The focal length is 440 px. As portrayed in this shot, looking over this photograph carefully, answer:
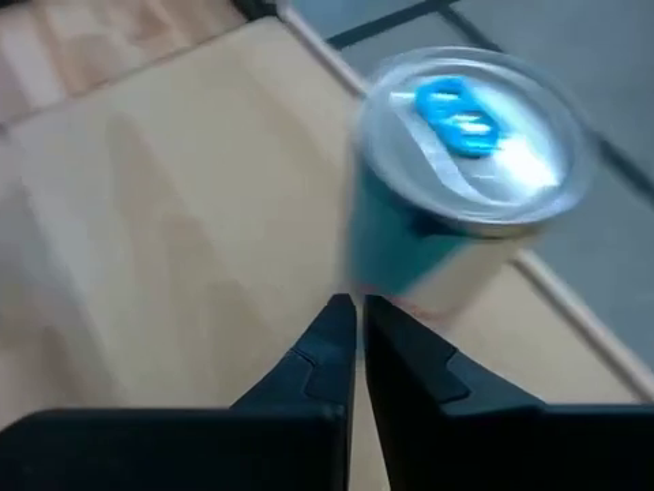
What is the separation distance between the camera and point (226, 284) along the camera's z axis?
22.5 centimetres

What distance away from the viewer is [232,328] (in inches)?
8.44

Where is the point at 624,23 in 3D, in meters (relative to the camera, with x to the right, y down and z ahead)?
(1.175, -0.873, 1.731)

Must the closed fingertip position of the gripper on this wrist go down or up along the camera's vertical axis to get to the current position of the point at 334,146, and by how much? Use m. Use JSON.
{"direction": "up", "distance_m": 0.077}

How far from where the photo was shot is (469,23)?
1.704m

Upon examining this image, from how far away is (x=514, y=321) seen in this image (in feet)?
0.717

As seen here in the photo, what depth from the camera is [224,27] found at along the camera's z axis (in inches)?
14.89

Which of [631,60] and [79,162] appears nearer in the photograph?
[79,162]

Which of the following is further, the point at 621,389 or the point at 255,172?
the point at 255,172

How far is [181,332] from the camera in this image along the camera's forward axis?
213mm

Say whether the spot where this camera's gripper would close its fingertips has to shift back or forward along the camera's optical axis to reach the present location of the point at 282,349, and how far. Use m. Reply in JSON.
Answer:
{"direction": "forward", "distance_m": 0.101}

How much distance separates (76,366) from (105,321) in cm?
5.6

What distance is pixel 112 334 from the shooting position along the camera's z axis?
0.211 metres

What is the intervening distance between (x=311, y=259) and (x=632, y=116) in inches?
67.44

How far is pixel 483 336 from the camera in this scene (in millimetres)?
215

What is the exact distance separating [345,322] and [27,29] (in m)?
0.437

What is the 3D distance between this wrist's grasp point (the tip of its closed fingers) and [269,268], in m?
0.126

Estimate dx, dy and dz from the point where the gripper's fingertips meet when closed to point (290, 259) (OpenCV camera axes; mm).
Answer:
(-29, -10, 122)

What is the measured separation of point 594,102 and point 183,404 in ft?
5.756

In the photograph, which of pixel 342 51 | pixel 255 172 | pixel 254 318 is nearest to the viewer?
pixel 254 318

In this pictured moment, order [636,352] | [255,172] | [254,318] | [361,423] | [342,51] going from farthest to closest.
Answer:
[342,51] → [636,352] → [255,172] → [254,318] → [361,423]

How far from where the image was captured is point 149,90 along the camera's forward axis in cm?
28.3

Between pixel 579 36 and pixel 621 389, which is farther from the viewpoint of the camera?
pixel 579 36

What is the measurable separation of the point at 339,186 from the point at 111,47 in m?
0.256

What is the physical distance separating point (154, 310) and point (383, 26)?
1.709m

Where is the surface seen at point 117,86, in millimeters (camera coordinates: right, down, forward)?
(-135, -103, 283)

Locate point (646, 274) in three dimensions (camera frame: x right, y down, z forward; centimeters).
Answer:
(88.5, 8.1, 122.3)
